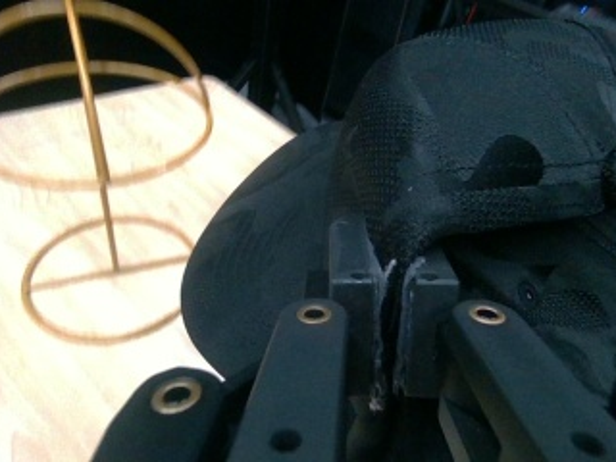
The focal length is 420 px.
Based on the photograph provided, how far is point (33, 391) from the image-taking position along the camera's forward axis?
0.342 m

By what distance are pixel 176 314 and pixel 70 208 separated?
0.194m

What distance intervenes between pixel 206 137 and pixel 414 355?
586 millimetres

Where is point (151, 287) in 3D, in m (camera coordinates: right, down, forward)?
(-0.158, 0.057, 0.433)

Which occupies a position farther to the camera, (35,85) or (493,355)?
(35,85)

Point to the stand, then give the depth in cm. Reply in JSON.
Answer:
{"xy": [81, 174], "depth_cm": 53.9}

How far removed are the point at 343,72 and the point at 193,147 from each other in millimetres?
1149

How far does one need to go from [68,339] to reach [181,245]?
147 millimetres

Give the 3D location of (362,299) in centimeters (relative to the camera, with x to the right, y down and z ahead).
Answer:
(1.0, 1.3, 7.9)

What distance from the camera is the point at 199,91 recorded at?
2.437 ft

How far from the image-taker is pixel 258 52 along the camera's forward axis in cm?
162.6

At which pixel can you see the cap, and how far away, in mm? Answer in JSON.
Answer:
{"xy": [505, 174], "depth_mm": 87}

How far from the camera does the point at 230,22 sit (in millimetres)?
1564

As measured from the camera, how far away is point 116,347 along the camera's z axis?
38.0 centimetres

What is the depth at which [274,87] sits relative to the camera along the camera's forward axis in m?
1.735

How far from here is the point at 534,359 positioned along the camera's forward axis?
0.059 m

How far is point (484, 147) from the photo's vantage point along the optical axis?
3.50 inches

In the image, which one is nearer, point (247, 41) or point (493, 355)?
point (493, 355)

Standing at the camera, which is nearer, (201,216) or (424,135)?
(424,135)
